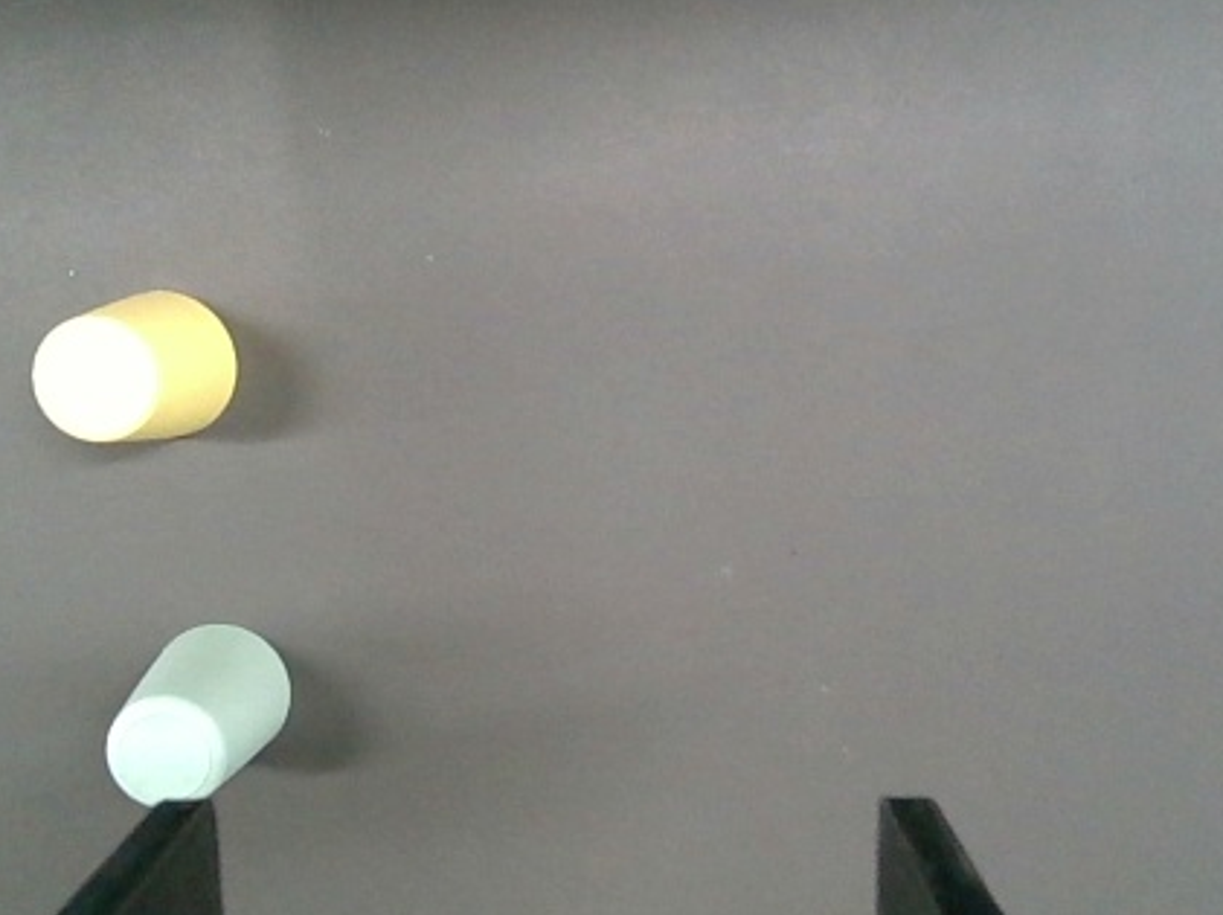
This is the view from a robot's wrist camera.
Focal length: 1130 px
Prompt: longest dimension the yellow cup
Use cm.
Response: 9.9 cm

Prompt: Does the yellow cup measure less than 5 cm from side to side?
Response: no

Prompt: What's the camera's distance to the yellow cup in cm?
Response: 50.0 cm

